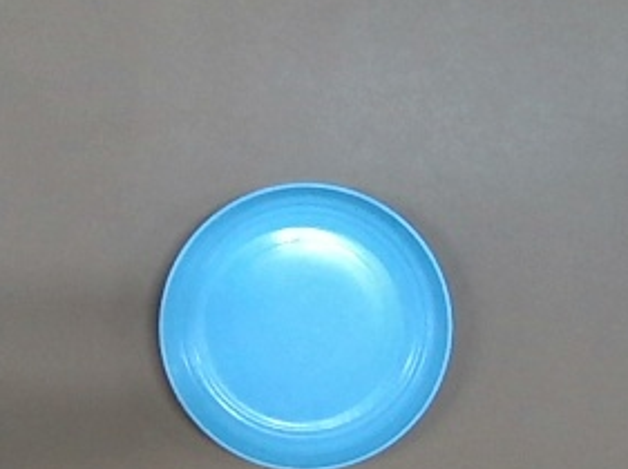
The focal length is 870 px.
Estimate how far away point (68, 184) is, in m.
0.603
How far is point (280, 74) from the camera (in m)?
0.595
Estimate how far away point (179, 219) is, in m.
0.604
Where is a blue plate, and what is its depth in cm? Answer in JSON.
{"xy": [307, 322], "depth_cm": 60.1}
